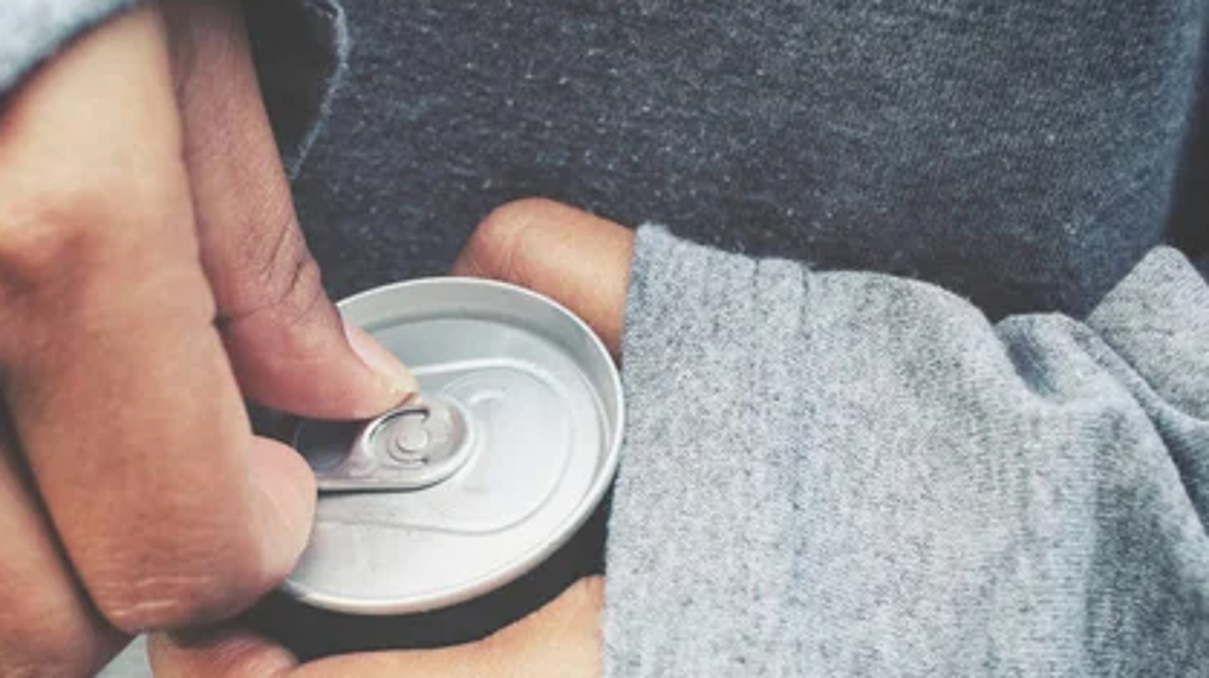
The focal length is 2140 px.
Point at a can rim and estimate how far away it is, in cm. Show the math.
Pixel: (566, 523)
Edges: (425, 610), (569, 310)
Size in the image = √((569 - 425)² + (610 - 310)²) = 333 px
Real size ≈ 4.8 cm
Depth = focal length × real size / size in the image = 2140 × 4.8 / 333 = 30.8 cm
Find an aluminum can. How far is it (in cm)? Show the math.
Pixel: (454, 474)
Edges: (333, 653), (561, 307)
Size in the image = √((561 - 333)² + (653 - 307)²) = 414 px
Real size ≈ 6.0 cm
Depth = focal length × real size / size in the image = 2140 × 6.0 / 414 = 31.0 cm
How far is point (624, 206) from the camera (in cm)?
34.1
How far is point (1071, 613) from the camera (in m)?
0.277
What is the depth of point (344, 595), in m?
0.296
